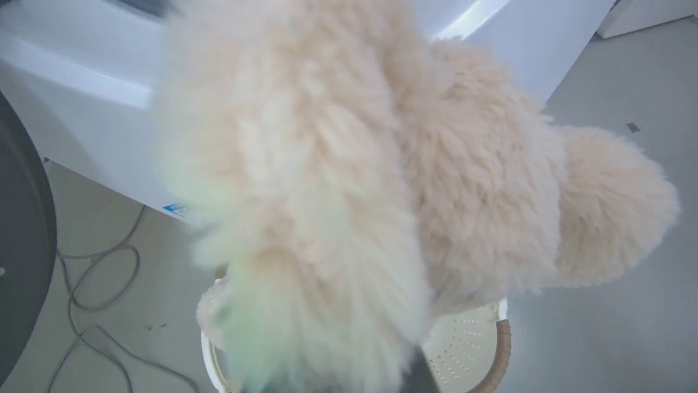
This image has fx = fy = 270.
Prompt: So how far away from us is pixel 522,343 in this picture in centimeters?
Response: Around 36.7 cm.

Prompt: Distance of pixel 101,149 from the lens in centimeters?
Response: Close to 27.8 cm.

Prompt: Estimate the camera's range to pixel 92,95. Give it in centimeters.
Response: Around 22.6 cm.

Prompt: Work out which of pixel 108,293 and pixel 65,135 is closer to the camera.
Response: Pretty sure it's pixel 65,135.

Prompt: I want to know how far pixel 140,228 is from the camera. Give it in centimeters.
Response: I'd estimate 55.9 cm.

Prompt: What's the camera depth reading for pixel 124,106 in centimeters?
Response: I'd say 24.2 cm.

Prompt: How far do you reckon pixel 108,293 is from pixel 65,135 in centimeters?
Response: ~41.1 cm

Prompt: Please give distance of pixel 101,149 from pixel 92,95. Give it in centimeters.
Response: 7.7 cm

